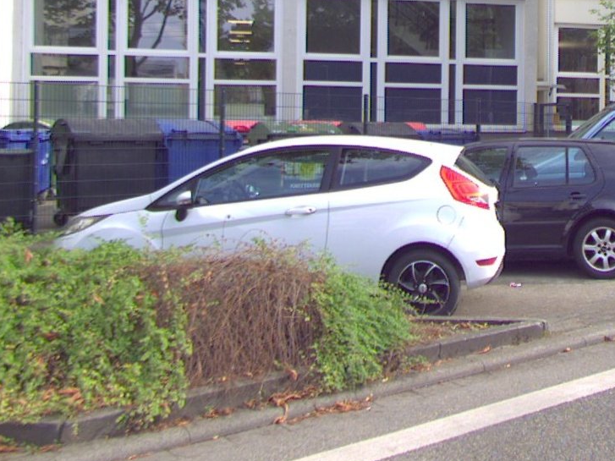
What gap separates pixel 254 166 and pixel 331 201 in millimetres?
1698

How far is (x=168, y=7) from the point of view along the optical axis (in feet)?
73.8

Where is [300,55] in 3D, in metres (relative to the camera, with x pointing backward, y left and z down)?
(-18.07, 0.14, -3.62)

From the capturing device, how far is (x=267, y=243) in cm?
683

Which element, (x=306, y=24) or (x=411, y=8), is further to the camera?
(x=411, y=8)

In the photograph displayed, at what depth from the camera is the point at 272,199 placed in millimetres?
6840

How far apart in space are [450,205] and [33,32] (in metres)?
13.6

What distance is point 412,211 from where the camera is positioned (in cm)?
661

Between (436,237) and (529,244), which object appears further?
(529,244)

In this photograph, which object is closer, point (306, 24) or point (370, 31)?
point (306, 24)

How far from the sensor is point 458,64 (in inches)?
722

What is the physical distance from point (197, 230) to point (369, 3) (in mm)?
14593

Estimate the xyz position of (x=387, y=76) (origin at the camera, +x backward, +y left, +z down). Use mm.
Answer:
(-18272, -1756, -3251)

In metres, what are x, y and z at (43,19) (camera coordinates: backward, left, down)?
(-19.39, 5.84, -4.57)

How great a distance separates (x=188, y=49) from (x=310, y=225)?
11927 millimetres

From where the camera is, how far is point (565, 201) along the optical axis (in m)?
8.42

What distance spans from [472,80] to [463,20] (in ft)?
4.34

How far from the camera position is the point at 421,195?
661cm

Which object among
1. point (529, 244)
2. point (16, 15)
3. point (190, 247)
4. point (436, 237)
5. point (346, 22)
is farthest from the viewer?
point (346, 22)

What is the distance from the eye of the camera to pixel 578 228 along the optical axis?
8629mm

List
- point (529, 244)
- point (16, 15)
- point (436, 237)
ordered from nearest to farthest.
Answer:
point (436, 237) → point (529, 244) → point (16, 15)

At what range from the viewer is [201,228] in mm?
6918

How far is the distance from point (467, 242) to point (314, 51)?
54.4ft
